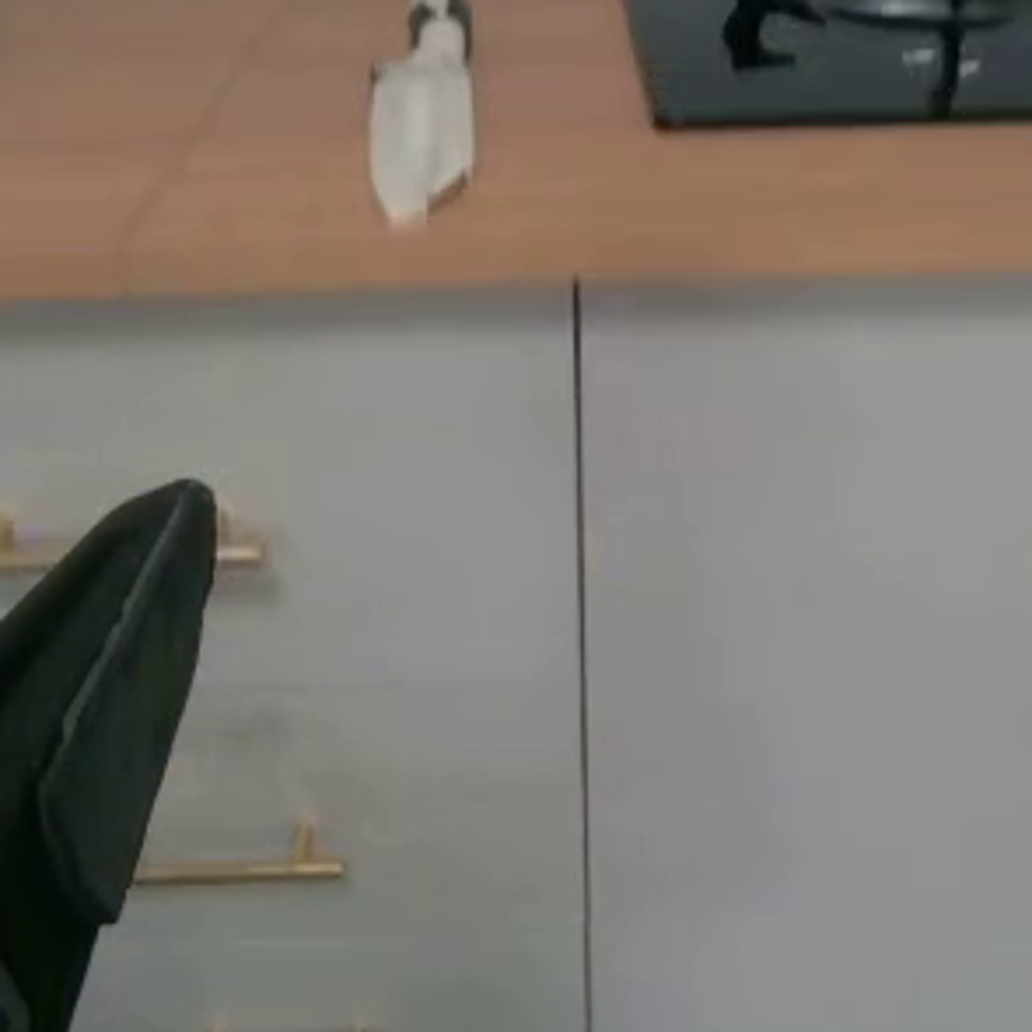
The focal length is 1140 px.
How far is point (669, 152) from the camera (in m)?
0.42
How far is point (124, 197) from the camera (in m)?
0.41
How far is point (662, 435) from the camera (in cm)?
42.2
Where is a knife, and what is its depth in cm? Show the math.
Position in the image: (425, 113)
Edge pixels: (372, 101), (474, 101)
Apparent size = 474 - 372 = 102 px
Physical size ≈ 4.0 cm
Distance = focal length · physical size / apparent size = 1140 · 4.0 / 102 = 44.7 cm
